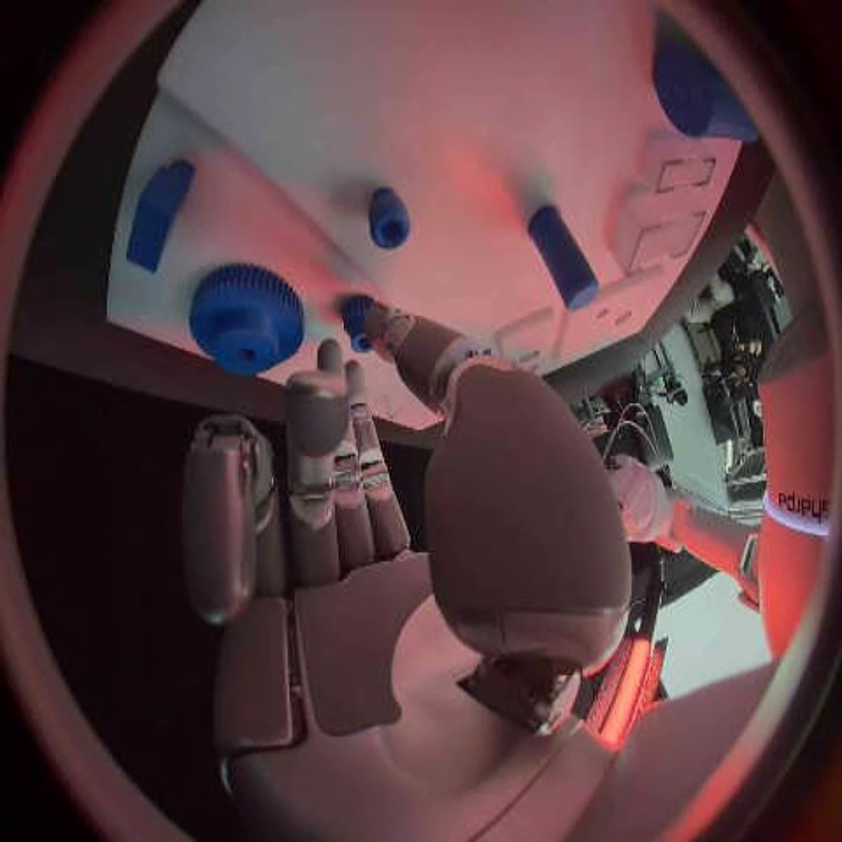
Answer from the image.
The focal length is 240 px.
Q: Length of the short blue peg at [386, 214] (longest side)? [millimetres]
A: 18 millimetres
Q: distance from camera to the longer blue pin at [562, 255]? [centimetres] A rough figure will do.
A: 8 centimetres
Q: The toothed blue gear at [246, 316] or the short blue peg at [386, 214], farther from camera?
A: the toothed blue gear
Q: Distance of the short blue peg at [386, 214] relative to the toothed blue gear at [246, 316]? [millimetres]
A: 75 millimetres
